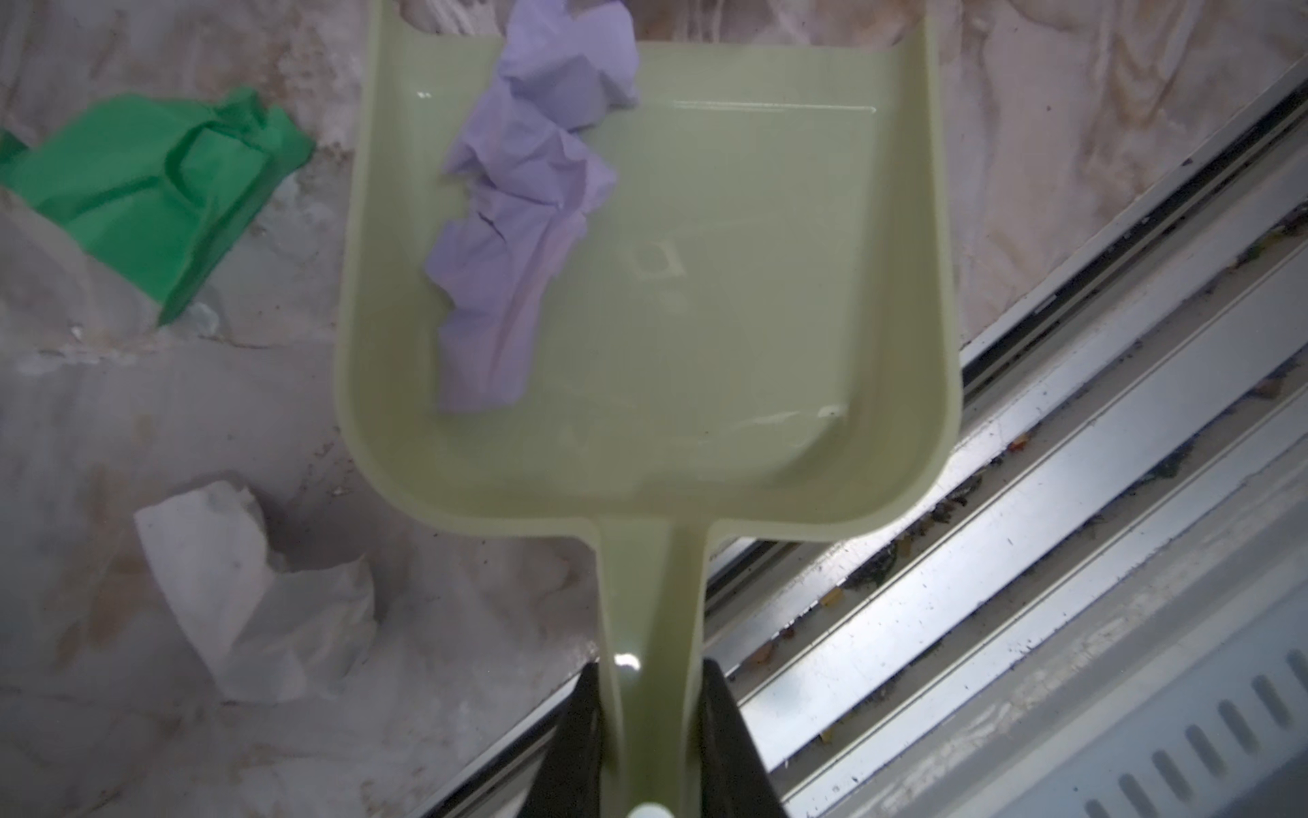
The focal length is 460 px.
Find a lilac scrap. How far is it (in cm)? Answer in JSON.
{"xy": [524, 213], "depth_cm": 10.8}
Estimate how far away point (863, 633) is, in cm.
13.0
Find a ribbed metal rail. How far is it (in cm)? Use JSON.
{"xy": [1062, 566], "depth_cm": 13.0}
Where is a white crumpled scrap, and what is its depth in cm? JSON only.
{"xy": [241, 595], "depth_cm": 10.7}
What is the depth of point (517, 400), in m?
0.11
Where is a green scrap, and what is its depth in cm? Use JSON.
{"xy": [148, 191], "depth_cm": 10.7}
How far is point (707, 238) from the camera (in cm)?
11.4
